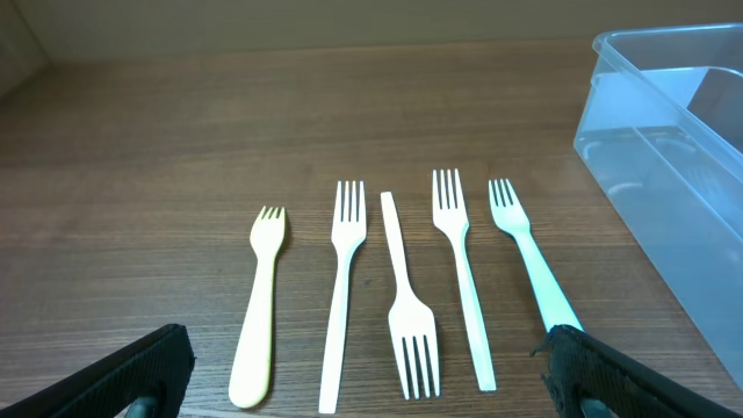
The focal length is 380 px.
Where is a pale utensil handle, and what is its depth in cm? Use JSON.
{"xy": [251, 366], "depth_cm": 22.2}
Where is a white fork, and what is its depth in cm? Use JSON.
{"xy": [449, 210], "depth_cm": 30.5}
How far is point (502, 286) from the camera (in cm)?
25.7
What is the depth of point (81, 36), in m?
0.56
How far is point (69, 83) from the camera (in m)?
0.53
